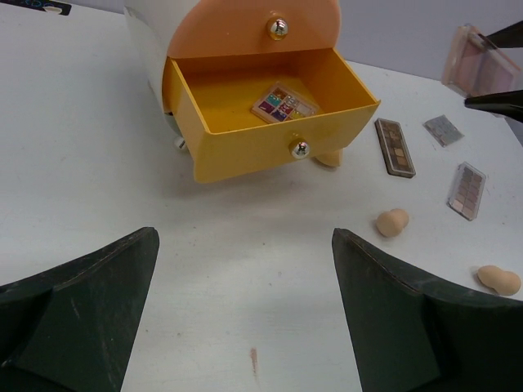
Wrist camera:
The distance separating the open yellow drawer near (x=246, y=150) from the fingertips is 7.4 inches.
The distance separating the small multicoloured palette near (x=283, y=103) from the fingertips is 12.4 inches.
